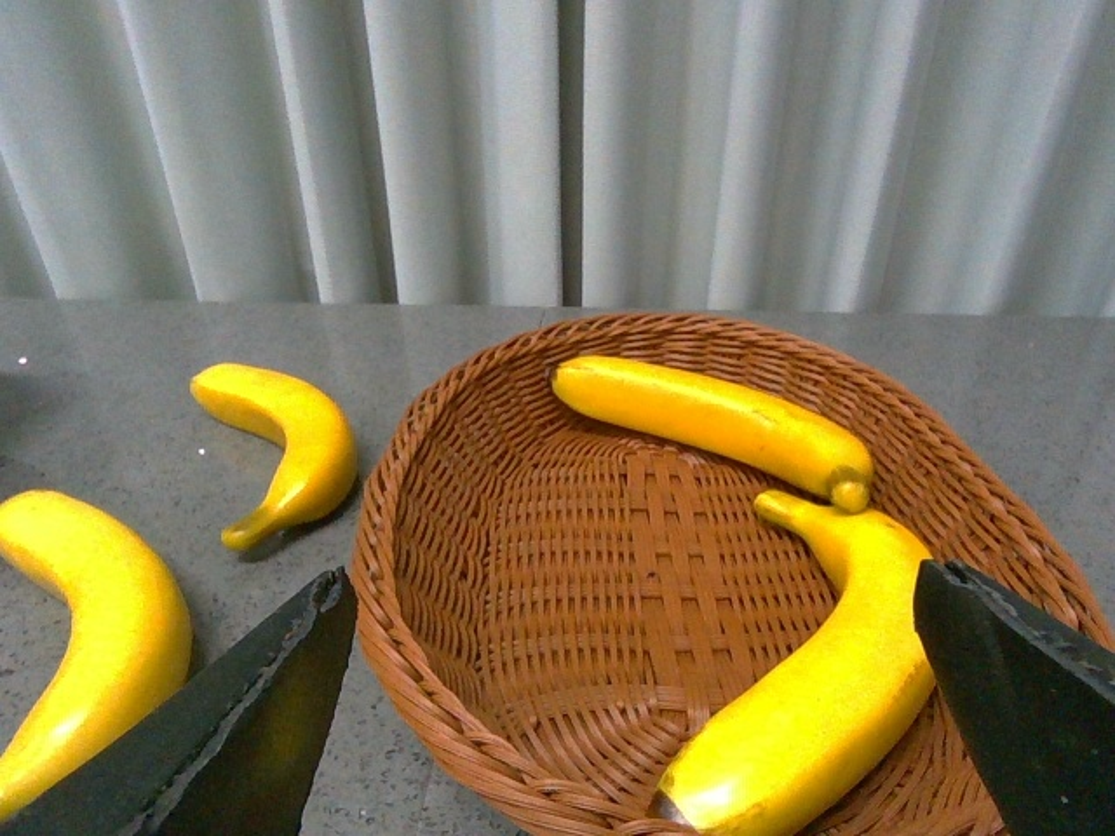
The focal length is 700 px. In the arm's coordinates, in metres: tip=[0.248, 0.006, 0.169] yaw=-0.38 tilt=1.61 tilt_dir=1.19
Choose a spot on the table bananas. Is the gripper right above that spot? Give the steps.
Table bananas: pixel (288, 444)
Spot straight below the gripper: below the image
Error right in the image ≈ -0.157 m
Error up in the image ≈ 0.248 m
Image right, in the arm's axes = (cos(yaw), sin(yaw)) = (cos(-0.38), sin(-0.38)) = (0.929, -0.371)
Image up, in the arm's axes = (-sin(yaw), cos(yaw)) = (0.371, 0.929)
Move = error right × image right + error up × image up = -0.157 × (0.929, -0.371) + 0.248 × (0.371, 0.929) = (-0.054, 0.289) m
Target = tip + move = (0.248, 0.006) + (-0.054, 0.289) = (0.194, 0.295) m
Length of the move = √((-0.054)² + 0.289²) = 0.294 m
Lined up (within 0.02 m)? 0.294 ≥ 0.02, so no
